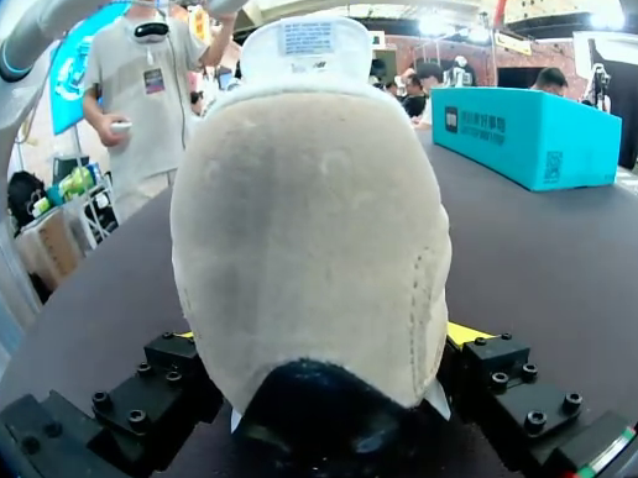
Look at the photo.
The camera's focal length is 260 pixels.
* **dist the point at (487, 216) to the point at (492, 124) (cm):** 21.3
* **distance from camera to the point at (477, 72) (cm):** 407.6
* **the point at (532, 134) to the point at (181, 153) straight line (cm):** 99.9
* **the point at (487, 216) depth value (cm):** 22.8
* **the point at (532, 134) camera distance (cm):** 23.8
* **3D dist the point at (477, 53) to the point at (477, 72) (cm):** 48.3
